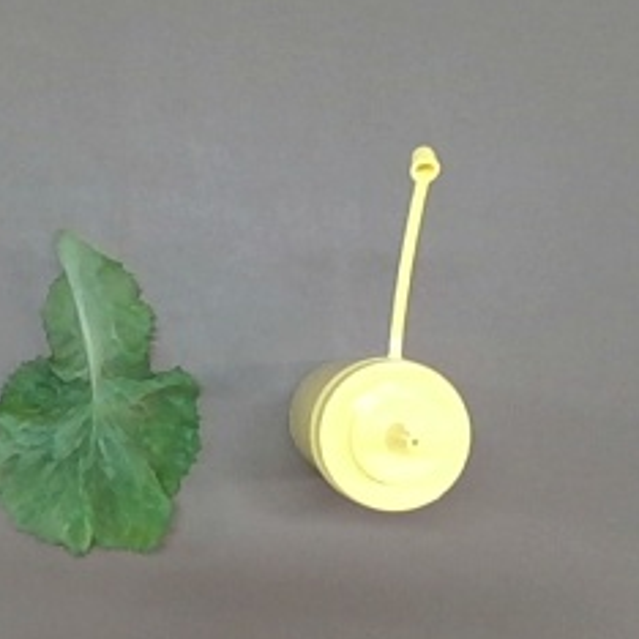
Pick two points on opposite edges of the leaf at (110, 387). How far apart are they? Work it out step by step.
Physical size ≈ 14.1 cm
Opposite edges: (49, 539), (145, 304)
Size in the image = √((145 - 49)² + (539 - 304)²) = 254 px
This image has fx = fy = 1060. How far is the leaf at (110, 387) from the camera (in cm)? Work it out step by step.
Depth = focal length · physical size / size in the image = 1060 · 14.1 / 254 = 58.8 cm
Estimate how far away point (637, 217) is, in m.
0.587
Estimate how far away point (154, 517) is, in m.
0.582
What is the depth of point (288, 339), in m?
0.592
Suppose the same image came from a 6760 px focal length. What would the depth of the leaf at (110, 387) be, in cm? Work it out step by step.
Depth = focal length · physical size / size in the image = 6760 · 14.1 / 254 = 375.3 cm
